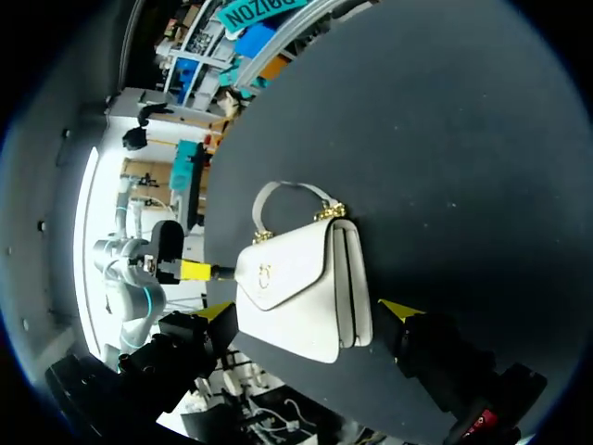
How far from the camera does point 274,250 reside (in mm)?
220

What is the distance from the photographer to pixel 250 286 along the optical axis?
24.8cm

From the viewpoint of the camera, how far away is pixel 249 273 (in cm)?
25.7

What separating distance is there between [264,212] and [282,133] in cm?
15.3

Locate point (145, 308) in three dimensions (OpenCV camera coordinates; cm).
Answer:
(-36.1, 17.4, 30.4)

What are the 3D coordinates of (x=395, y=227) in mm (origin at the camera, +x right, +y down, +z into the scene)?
(82, -3, 170)

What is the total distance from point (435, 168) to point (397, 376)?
0.676ft

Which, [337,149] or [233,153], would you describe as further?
[233,153]

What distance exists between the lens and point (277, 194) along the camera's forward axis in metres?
0.322

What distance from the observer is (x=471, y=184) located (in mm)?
117

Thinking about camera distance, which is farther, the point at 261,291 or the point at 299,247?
the point at 261,291

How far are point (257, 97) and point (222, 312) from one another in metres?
0.573

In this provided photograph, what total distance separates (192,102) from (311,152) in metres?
3.826

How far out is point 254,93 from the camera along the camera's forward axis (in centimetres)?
85.8

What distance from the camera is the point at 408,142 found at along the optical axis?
0.161 meters

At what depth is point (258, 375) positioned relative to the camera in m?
1.867

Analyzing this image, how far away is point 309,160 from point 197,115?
3.664 m

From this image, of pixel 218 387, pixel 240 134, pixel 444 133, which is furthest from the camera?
pixel 218 387

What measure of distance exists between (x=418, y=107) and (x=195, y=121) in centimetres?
374.6

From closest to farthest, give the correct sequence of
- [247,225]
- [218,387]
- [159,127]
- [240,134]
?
[247,225]
[240,134]
[218,387]
[159,127]

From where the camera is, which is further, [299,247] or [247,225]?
[247,225]

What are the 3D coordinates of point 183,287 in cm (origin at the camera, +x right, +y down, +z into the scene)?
(-168.7, 78.7, 223.7)

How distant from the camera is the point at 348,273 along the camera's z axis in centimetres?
17.6
